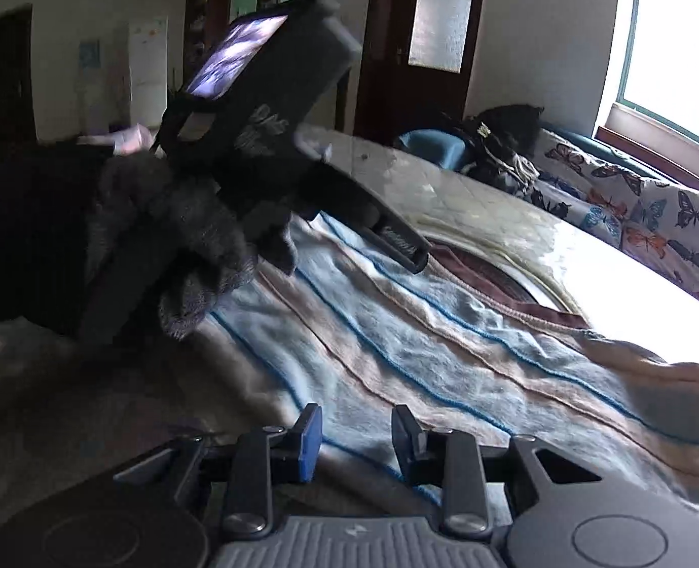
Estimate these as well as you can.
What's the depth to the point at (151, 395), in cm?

Estimated at 17.5 cm.

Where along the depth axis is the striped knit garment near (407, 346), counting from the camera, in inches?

It's roughly 8.8 in from the lens.

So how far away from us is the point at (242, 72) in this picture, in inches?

The point at (242, 72) sits about 4.6 in away.

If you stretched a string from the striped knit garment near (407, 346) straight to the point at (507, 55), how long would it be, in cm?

Approximately 216.6 cm.

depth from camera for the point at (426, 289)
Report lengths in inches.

Roughly 10.8 in.

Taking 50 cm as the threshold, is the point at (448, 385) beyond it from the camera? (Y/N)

N

